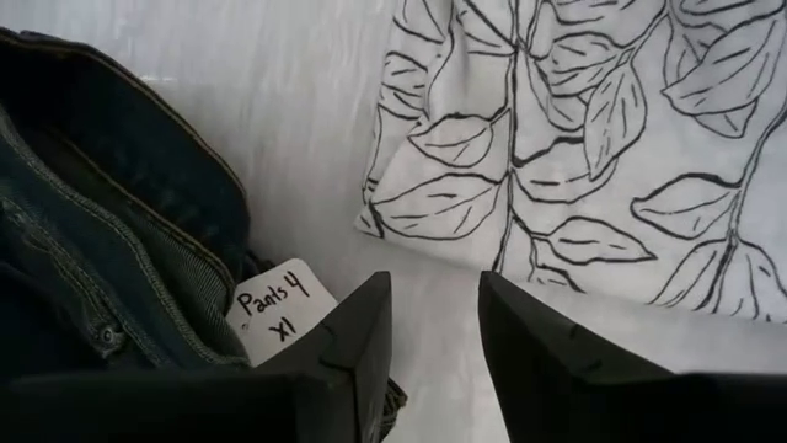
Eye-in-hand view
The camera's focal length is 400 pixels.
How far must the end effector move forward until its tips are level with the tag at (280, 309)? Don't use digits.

Three centimetres

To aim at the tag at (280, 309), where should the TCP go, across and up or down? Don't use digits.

Left: five centimetres, down: three centimetres

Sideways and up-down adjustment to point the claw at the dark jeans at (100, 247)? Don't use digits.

Left: nine centimetres, up: one centimetre

